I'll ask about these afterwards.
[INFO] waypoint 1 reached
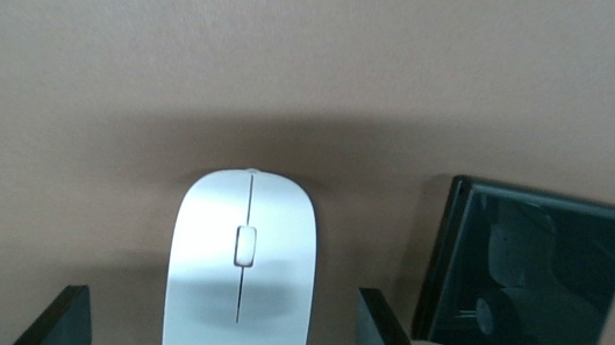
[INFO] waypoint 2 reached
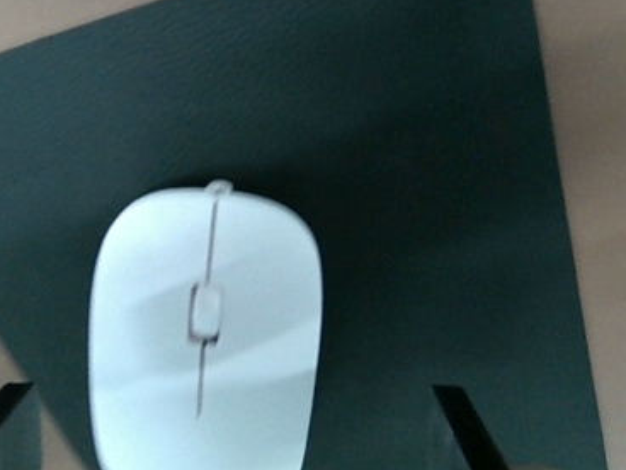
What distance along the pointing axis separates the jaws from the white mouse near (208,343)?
0.2 inches or so.

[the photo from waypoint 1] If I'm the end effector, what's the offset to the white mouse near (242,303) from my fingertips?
0.2 inches to the right, 0.3 inches down and 0.5 inches forward.

